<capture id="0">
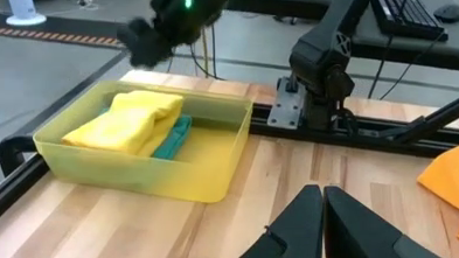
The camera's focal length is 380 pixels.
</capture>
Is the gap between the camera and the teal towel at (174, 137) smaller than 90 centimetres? yes
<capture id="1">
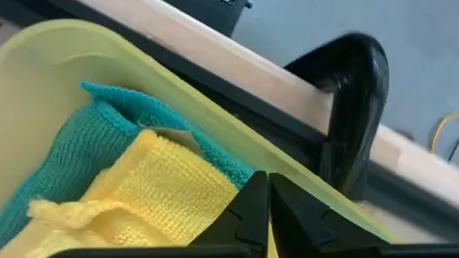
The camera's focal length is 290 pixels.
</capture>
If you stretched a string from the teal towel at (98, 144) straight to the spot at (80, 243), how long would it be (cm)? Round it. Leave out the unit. 4
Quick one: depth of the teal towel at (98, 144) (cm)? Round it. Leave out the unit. 12
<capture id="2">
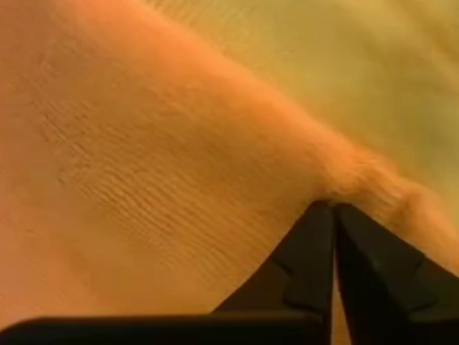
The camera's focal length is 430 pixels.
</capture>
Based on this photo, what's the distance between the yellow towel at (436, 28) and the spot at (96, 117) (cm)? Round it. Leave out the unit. 10
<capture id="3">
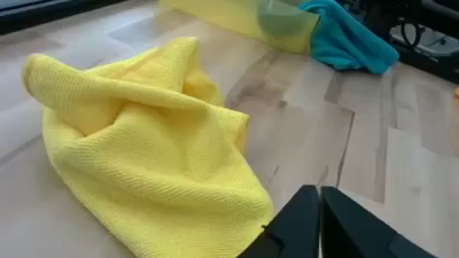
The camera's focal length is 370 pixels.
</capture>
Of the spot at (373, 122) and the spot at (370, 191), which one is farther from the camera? spot at (373, 122)
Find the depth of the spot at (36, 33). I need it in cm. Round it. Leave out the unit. 45
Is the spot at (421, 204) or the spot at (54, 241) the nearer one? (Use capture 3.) spot at (54, 241)
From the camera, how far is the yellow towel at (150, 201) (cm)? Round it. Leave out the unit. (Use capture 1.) 12
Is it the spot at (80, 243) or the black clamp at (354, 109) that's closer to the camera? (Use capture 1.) spot at (80, 243)
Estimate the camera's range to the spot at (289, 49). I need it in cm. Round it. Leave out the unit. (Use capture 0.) 317
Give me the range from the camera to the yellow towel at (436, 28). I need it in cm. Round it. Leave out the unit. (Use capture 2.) 12
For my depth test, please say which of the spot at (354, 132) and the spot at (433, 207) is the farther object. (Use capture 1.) spot at (433, 207)
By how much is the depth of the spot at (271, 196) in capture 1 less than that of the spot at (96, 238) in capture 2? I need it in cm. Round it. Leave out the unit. 4
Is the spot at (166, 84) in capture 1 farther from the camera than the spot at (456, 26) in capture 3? no
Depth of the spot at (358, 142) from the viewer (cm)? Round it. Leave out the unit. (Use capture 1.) 13
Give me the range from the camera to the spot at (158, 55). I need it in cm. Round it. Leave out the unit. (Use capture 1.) 13
